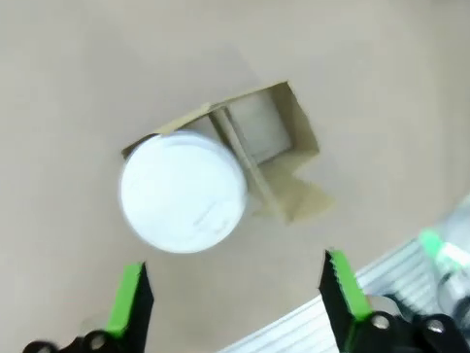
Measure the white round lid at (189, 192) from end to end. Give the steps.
Physical size ≈ 9.3 cm
Endpoints: (119, 192), (246, 192)
Size in the image = 246 - 119 = 127 px
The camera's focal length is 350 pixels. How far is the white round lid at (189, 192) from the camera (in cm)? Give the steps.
Distance from the camera = focal length * physical size / size in the image = 350 * 9.3 / 127 = 25.6 cm
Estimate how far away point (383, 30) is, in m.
0.424
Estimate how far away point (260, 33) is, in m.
0.407
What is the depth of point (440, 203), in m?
0.474
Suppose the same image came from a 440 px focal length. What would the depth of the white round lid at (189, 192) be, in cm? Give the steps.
Distance from the camera = focal length * physical size / size in the image = 440 * 9.3 / 127 = 32.2 cm
